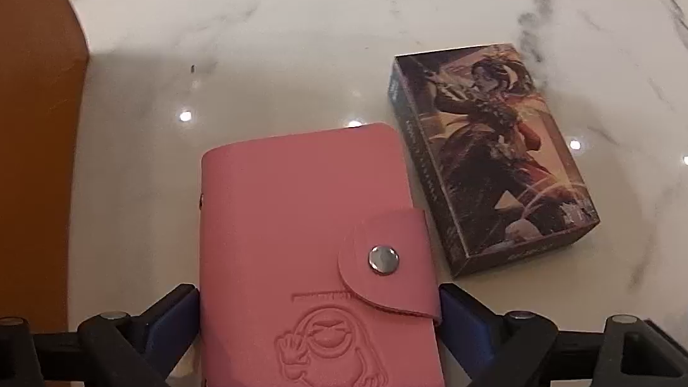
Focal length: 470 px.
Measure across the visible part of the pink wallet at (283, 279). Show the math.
Real size ≈ 7.0 cm
Edge pixels: (200, 285), (434, 269)
Size in the image = √((434 - 200)² + (285 - 269)²) = 235 px
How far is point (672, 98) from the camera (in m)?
0.207
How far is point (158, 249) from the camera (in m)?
0.170
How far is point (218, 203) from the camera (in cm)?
14.9
